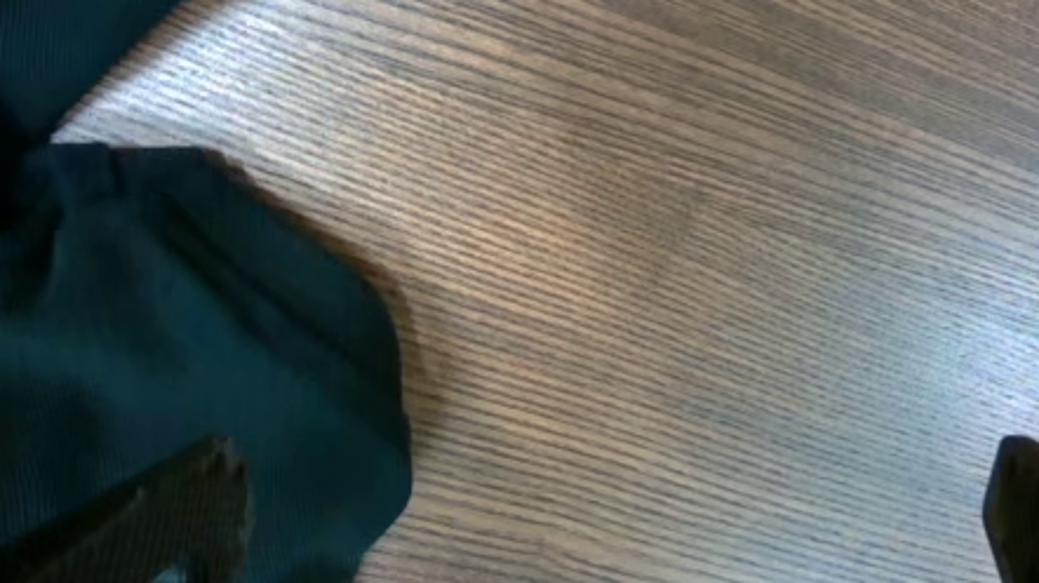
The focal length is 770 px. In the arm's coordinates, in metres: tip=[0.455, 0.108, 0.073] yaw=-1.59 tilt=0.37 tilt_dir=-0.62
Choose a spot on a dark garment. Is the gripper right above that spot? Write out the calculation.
Dark garment: pixel (114, 318)
Spot straight below the gripper: (544, 296)
Error right in the picture ≈ -0.080 m
Error up in the picture ≈ 0.006 m (measured parallel to the ground, though from here the point appears below the landing spot)
Picture right, in the arm's axes = (cos(yaw), sin(yaw)) = (cos(-1.59), sin(-1.59)) = (-0.019, -1.000)
Picture up, in the arm's axes = (-sin(yaw), cos(yaw)) = (1.000, -0.019)
Move = error right × picture right + error up × picture up = -0.080 × (-0.019, -1.000) + 0.006 × (1.000, -0.019) = (0.008, 0.080) m
Target = tip + move = (0.455, 0.108) + (0.008, 0.080) = (0.463, 0.188) m
Distance to move = √(0.008² + 0.080²) = 0.080 m
Lined up (within 0.02 m)? 0.080 ≥ 0.02, so no
